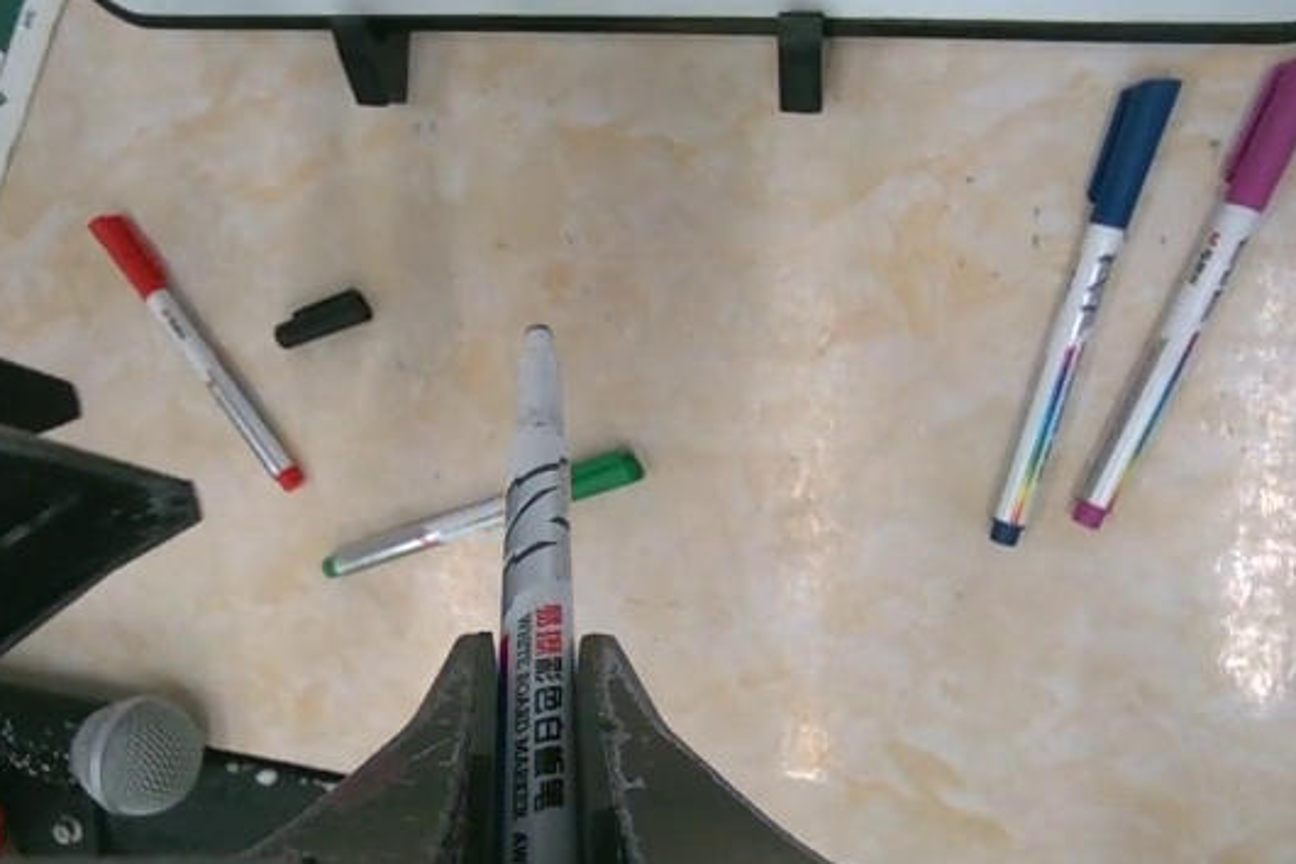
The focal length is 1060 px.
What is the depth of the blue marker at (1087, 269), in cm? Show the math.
Real size ≈ 14.2 cm
Edges: (992, 541), (1154, 78)
Apparent size = √((1154 − 992)² + (541 − 78)²) = 491 px
Depth = focal length × real size / apparent size = 1060 × 14.2 / 491 = 30.7 cm
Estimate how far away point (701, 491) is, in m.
0.38
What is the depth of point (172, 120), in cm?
42.6
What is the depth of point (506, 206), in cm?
38.2
